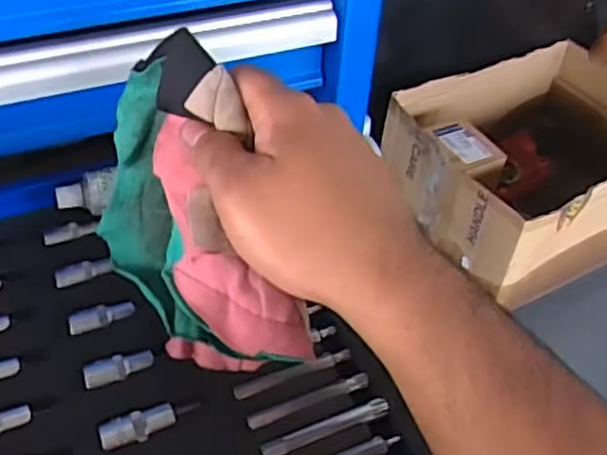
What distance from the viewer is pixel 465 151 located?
114.1 centimetres

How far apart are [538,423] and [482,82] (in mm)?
1108

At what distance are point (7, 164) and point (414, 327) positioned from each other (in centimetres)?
50.1

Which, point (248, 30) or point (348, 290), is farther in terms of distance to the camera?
point (248, 30)

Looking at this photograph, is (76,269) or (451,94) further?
(451,94)

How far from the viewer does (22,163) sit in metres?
0.645

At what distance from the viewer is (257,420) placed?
37.2cm

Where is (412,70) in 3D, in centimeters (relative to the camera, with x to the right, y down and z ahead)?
(18.5, -26.7, 117.4)

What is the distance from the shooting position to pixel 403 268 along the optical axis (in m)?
0.266

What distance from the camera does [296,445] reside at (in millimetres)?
362

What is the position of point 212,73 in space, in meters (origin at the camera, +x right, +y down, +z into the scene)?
(-0.041, -0.069, 0.310)

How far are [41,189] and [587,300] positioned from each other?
1.186m

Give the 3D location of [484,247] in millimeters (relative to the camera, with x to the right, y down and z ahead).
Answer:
(277, 30, 1059)

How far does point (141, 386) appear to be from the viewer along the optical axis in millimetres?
384

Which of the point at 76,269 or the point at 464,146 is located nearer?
the point at 76,269

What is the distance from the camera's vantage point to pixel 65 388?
382 mm

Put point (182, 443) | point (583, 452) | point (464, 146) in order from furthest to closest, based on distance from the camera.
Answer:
1. point (464, 146)
2. point (182, 443)
3. point (583, 452)

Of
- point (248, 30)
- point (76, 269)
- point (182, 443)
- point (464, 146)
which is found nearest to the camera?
point (182, 443)

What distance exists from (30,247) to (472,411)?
1.038 feet

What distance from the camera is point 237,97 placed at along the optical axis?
315 millimetres

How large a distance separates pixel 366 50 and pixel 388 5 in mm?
659

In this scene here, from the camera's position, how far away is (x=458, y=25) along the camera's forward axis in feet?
3.900

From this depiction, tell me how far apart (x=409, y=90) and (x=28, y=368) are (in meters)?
0.913
